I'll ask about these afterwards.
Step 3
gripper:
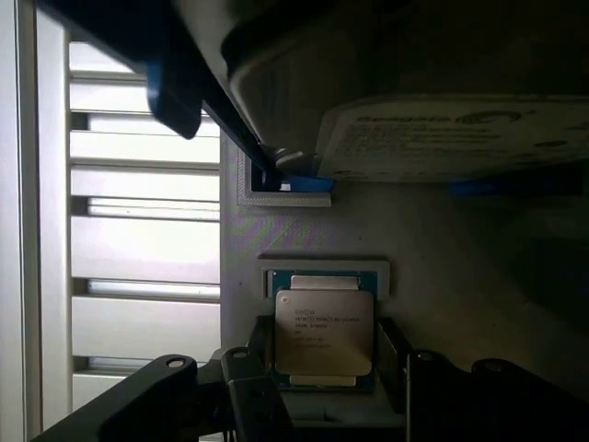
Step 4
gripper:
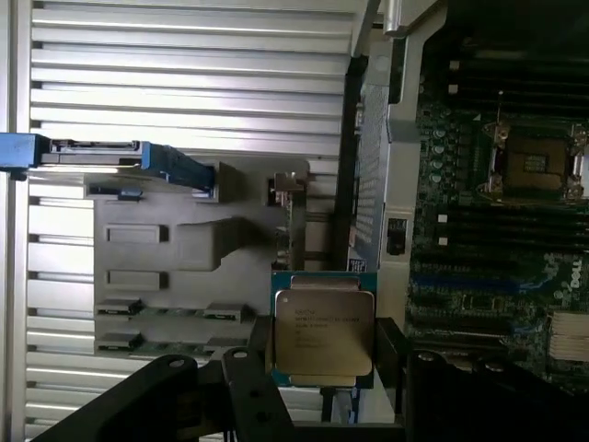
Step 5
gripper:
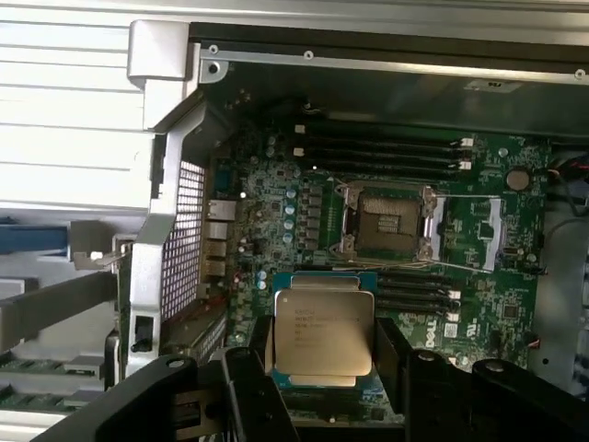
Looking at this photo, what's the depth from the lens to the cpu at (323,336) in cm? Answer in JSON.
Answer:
{"result_cm": 13.9}
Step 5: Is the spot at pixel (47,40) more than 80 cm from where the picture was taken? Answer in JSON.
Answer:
{"result": false}
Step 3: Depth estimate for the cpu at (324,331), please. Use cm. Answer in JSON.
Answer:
{"result_cm": 14.7}
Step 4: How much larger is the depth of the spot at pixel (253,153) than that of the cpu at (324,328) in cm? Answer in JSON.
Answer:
{"result_cm": 22.3}
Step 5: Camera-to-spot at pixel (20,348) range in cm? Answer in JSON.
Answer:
{"result_cm": 37.3}
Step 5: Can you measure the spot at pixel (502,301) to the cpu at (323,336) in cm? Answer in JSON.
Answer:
{"result_cm": 27.8}
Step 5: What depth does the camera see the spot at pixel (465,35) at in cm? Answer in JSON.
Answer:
{"result_cm": 35.8}
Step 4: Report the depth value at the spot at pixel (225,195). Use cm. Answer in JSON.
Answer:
{"result_cm": 35.3}
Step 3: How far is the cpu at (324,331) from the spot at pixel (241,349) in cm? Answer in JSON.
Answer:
{"result_cm": 4.5}
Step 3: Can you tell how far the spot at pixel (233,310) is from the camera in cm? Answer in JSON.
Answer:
{"result_cm": 16.8}
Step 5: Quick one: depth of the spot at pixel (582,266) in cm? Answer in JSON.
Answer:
{"result_cm": 34.0}
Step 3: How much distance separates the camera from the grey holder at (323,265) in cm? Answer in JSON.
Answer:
{"result_cm": 15.6}
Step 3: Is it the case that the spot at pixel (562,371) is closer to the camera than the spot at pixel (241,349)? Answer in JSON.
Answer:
{"result": false}
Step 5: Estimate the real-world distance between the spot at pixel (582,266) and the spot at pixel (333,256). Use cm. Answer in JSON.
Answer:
{"result_cm": 23.6}
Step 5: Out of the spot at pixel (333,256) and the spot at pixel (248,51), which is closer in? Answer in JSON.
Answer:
{"result": "spot at pixel (248,51)"}
